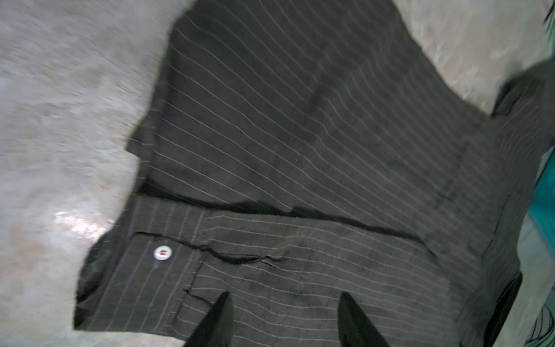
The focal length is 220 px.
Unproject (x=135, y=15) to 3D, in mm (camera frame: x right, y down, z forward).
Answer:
(-99, -104, 162)

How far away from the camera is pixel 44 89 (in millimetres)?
152

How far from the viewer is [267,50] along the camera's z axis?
198 millimetres

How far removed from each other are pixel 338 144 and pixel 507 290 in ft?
1.72

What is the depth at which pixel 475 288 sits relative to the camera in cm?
40.1

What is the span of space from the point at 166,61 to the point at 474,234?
49.6 cm

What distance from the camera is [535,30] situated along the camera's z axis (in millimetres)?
340

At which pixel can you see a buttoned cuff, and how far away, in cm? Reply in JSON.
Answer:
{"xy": [149, 262], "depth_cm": 18.1}

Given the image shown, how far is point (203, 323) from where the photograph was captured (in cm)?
7.5

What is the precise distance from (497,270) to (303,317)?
0.43 m

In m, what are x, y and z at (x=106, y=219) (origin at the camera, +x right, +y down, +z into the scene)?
(-0.130, 0.033, 0.176)

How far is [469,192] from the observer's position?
0.34 meters

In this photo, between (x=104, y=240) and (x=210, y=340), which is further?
(x=104, y=240)

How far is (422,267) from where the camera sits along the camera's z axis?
1.071 feet

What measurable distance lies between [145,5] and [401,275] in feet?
1.29

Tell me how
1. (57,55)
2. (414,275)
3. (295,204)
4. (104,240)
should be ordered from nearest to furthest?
(57,55) < (104,240) < (295,204) < (414,275)

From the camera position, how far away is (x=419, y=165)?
29.2 cm

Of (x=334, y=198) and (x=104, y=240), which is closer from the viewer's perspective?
(x=104, y=240)
